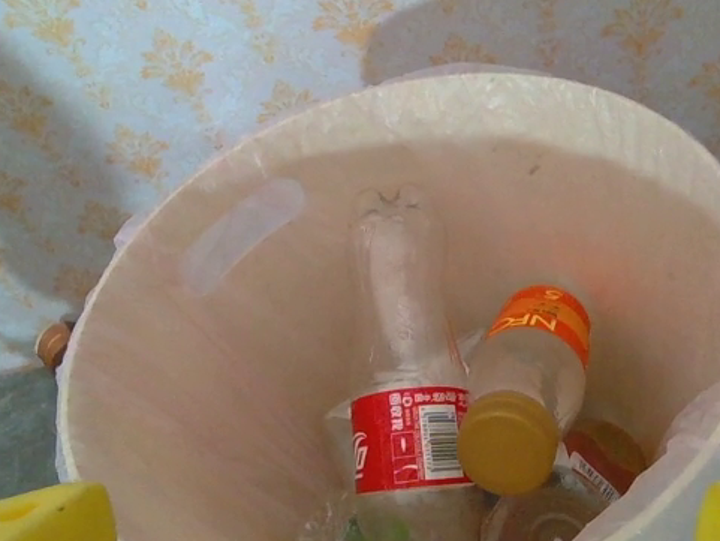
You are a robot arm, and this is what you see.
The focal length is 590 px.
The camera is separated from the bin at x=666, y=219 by 244 mm.
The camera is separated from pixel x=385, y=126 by 320 mm.
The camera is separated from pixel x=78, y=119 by 506 mm.
